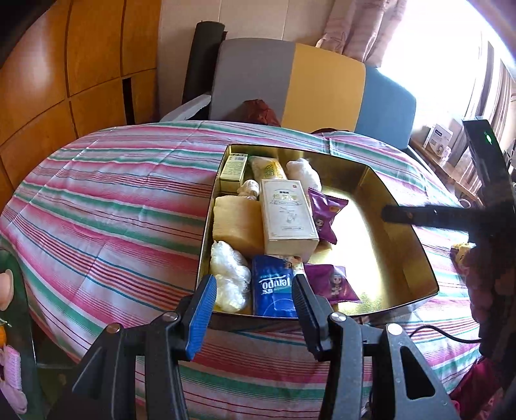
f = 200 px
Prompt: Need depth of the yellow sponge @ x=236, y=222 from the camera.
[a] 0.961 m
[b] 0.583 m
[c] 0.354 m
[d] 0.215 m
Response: [d] 0.215 m

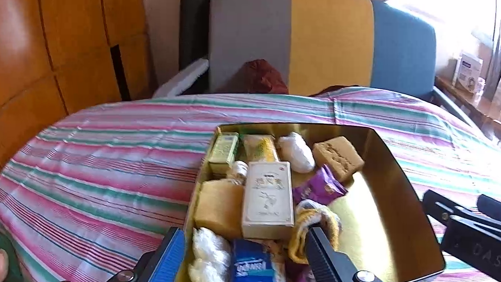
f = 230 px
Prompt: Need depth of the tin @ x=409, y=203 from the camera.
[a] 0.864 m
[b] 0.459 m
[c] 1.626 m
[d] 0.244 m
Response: [d] 0.244 m

